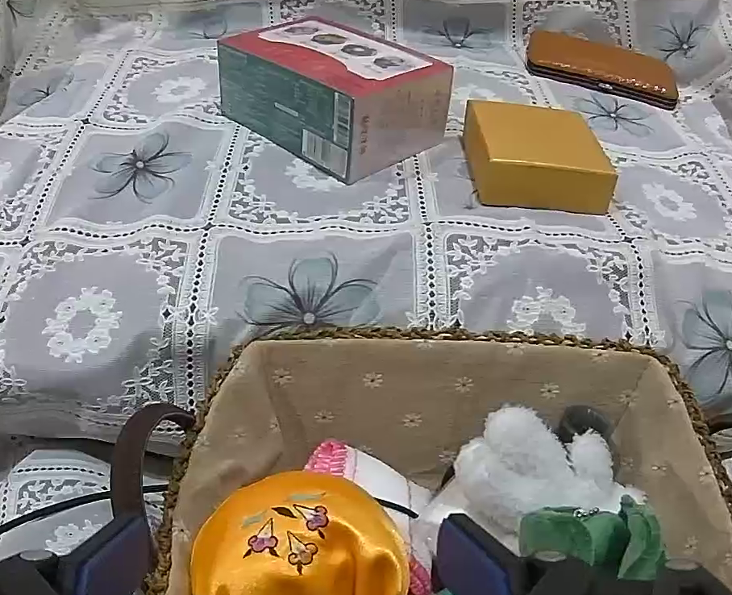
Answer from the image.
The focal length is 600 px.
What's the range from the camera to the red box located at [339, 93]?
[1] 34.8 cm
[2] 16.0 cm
1
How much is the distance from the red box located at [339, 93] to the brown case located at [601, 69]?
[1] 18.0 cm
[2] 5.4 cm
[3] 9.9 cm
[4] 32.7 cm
4
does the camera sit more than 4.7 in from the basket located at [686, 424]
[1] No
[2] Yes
2
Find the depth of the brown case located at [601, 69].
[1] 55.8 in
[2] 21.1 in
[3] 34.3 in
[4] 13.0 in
2
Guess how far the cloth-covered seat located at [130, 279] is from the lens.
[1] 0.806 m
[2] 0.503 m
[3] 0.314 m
3
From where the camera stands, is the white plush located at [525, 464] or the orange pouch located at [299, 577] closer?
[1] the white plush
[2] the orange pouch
2
